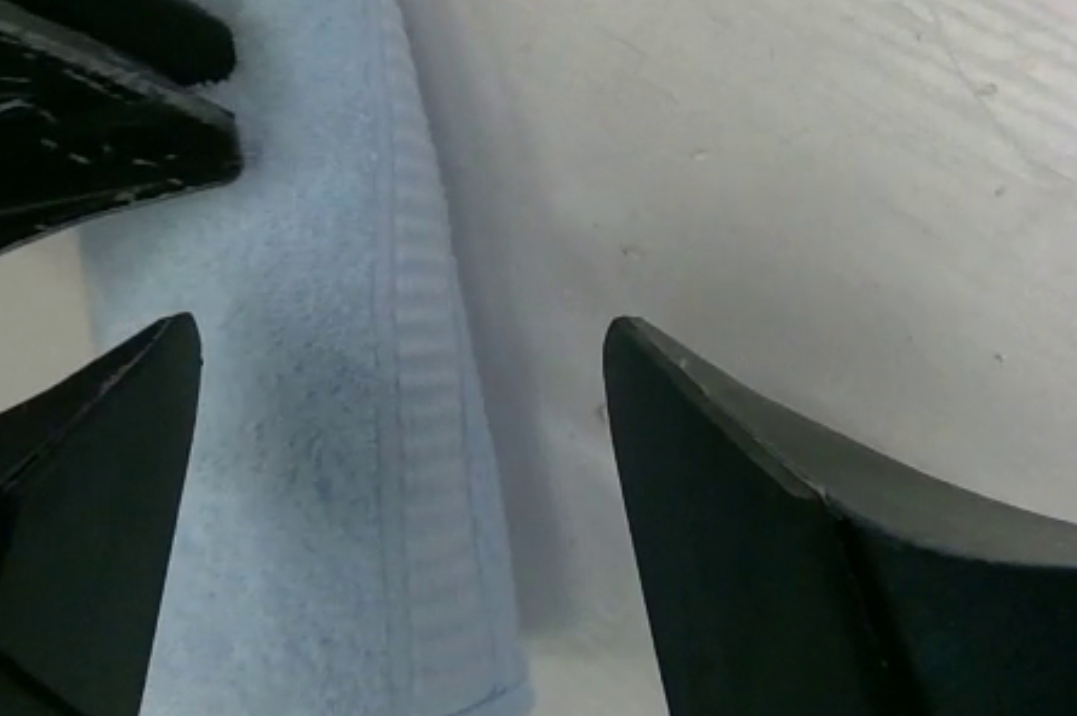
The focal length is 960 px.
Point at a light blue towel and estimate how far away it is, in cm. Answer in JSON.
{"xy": [337, 627], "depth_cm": 16.3}
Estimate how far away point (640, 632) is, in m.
0.210
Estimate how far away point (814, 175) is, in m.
0.189
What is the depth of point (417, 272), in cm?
17.7
